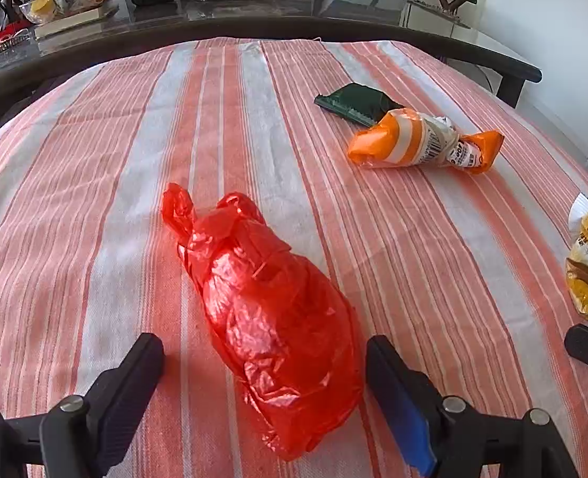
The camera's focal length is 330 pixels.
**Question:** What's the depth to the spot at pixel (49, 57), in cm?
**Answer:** ~31.4 centimetres

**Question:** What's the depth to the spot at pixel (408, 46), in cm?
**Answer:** ~39.2 centimetres

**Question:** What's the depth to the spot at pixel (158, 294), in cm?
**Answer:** ~12.9 centimetres

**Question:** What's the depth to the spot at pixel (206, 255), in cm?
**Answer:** ~10.2 centimetres

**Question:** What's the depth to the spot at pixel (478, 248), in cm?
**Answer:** ~16.5 centimetres

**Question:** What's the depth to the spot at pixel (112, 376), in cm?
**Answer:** ~7.8 centimetres

